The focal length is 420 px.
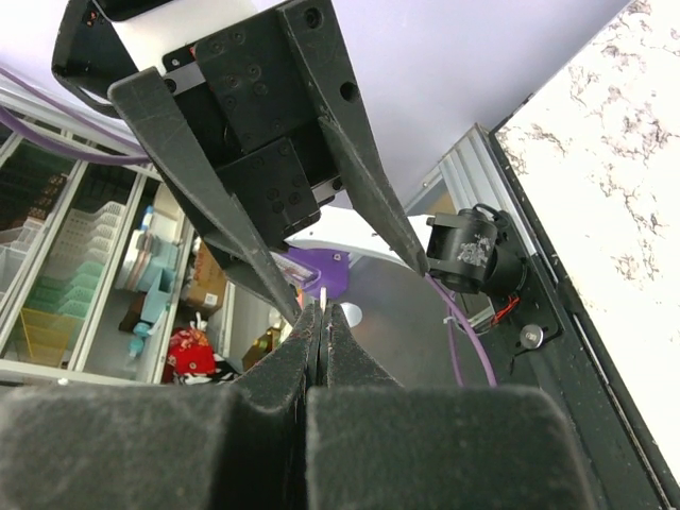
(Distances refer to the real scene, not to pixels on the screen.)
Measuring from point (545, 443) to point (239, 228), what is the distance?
14.4 centimetres

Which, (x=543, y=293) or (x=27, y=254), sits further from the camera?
(x=27, y=254)

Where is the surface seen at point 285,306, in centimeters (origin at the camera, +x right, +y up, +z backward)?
(-2.2, -1.9, -15.8)

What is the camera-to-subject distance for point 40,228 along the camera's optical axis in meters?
2.00

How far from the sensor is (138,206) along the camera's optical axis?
244.2 centimetres

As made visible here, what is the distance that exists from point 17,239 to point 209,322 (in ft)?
3.20

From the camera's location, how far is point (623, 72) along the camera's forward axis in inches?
19.79

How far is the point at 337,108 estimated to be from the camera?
0.17m

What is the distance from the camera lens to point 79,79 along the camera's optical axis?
222mm

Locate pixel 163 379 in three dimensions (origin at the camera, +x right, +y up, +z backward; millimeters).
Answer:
(-841, -573, -1939)

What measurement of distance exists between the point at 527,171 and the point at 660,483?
1.278 feet

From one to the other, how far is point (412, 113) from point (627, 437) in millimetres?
523

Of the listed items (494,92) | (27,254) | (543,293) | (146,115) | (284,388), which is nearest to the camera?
(284,388)

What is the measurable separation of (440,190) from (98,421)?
746 mm

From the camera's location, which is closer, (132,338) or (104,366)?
(104,366)

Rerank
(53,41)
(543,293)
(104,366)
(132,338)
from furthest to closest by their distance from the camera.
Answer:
(132,338), (104,366), (53,41), (543,293)

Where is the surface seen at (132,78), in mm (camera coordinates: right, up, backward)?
(-77, 65, -150)

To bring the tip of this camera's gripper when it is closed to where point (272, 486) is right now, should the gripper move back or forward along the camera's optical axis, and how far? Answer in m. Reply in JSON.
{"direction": "back", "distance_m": 0.093}

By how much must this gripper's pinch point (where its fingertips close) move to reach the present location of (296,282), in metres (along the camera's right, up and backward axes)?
(-0.094, -0.034, -0.760)

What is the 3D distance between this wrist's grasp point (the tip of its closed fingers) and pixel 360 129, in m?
0.08

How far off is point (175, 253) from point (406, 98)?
1954 millimetres

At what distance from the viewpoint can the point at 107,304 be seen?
226.2cm

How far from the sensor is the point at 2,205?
2017 mm

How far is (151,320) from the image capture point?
7.098ft

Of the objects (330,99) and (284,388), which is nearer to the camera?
(284,388)

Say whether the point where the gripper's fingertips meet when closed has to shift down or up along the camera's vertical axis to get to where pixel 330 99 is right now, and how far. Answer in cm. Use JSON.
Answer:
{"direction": "up", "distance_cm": 8.5}

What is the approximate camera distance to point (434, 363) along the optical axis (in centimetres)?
61.9
